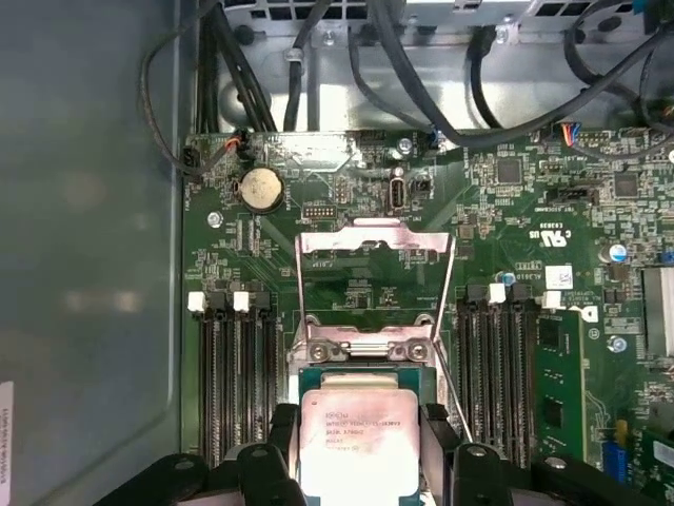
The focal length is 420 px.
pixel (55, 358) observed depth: 11.6cm.
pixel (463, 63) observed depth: 22.4cm.
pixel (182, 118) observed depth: 21.0cm.
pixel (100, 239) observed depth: 13.9cm.
